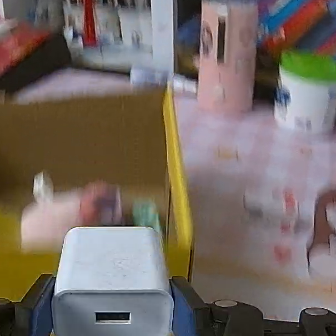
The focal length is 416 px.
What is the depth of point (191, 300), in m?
0.105
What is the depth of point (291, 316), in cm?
29.9
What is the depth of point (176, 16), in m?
0.629
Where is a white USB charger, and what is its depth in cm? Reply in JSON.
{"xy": [113, 290], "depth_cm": 11.7}
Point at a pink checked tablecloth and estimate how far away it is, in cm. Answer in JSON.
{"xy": [318, 161], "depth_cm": 48.1}
